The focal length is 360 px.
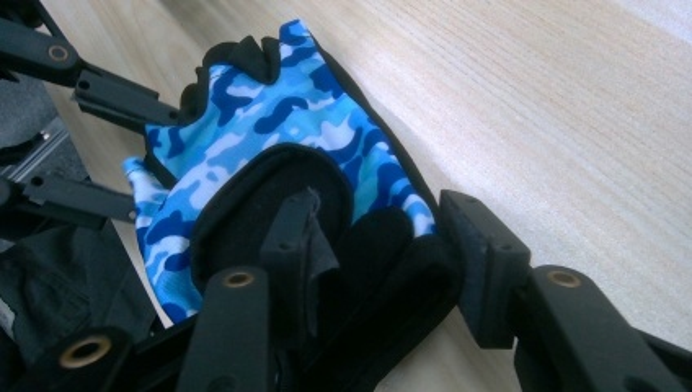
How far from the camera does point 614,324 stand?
0.054 metres

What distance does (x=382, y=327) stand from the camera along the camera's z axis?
8.4cm

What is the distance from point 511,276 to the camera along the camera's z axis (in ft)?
0.226

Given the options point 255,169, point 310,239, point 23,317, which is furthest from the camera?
point 23,317

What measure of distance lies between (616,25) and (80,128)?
225mm

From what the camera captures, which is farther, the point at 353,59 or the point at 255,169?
the point at 353,59

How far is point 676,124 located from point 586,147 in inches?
0.97

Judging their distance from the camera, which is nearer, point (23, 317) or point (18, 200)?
point (18, 200)

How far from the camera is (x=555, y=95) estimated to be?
0.116m

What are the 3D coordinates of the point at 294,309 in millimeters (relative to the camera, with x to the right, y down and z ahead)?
(-10, 22, 69)

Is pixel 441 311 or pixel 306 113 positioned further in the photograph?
pixel 306 113

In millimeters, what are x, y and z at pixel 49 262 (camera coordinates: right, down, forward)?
(-219, 49, 261)

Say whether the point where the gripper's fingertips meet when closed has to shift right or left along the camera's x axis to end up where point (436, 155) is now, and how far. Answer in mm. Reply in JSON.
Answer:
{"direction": "right", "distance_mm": 22}

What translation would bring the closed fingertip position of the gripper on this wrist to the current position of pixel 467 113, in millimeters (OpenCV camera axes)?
(33, -35, 10)

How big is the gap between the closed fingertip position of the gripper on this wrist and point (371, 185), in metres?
0.011

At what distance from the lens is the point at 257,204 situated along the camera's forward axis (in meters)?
0.096

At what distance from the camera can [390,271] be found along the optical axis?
0.272 ft

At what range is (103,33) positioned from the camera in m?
0.186

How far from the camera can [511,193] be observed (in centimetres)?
11.1

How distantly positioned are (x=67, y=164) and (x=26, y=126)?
0.248 meters

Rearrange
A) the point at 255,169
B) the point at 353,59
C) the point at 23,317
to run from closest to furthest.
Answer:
the point at 255,169 → the point at 353,59 → the point at 23,317

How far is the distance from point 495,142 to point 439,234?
49mm

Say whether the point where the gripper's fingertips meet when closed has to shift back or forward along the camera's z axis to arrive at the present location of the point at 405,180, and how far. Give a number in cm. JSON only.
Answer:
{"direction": "back", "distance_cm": 2.1}

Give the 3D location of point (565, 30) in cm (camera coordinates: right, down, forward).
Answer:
(7.6, -5.7, 12.1)

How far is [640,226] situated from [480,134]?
5.2 cm

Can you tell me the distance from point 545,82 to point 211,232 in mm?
118

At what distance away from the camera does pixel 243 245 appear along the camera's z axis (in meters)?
0.093
